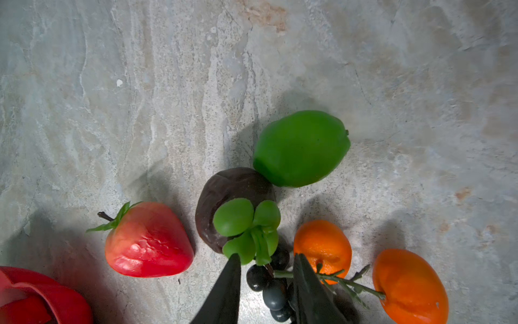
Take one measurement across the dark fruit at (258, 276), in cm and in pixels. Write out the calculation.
Physical size ≈ 1.8 cm
Opposite edges: (248, 284), (267, 271)
Size in the image = √((267 - 248)² + (284 - 271)²) = 23 px
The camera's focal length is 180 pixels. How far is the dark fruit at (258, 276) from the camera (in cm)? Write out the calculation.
Distance from the camera = focal length × physical size / size in the image = 180 × 1.8 / 23 = 14.1 cm
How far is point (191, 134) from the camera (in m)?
0.182
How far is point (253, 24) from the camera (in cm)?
16.1
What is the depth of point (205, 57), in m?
0.174
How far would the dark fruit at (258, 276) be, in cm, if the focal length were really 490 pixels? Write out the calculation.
Distance from the camera = focal length × physical size / size in the image = 490 × 1.8 / 23 = 38.3 cm
